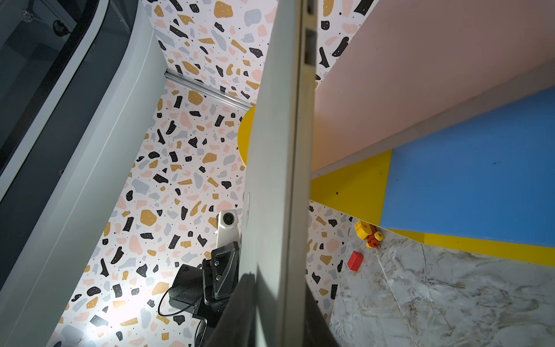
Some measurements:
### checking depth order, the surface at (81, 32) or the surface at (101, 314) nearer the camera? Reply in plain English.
Out of the surface at (81, 32) and the surface at (101, 314), closest to the camera is the surface at (101, 314).

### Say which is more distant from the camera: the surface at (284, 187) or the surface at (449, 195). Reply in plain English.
Of the surface at (284, 187) and the surface at (449, 195), the more remote from the camera is the surface at (449, 195).

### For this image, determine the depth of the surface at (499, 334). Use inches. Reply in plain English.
The distance between the lens and the surface at (499, 334) is 13.0 in.

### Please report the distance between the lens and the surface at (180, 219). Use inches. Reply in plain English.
The depth of the surface at (180, 219) is 31.0 in.

